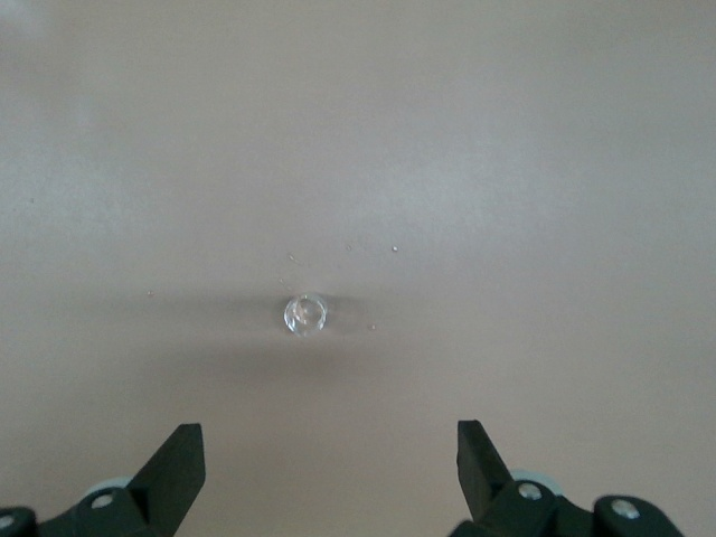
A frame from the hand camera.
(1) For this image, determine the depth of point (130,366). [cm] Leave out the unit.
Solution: 60.7
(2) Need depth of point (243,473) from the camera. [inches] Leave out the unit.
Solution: 24.3
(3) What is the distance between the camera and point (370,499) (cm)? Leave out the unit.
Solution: 61.7
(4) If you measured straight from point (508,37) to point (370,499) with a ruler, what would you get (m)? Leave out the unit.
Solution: 0.665
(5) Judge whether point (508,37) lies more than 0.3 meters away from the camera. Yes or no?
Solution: Yes
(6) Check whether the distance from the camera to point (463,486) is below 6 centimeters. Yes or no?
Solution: No
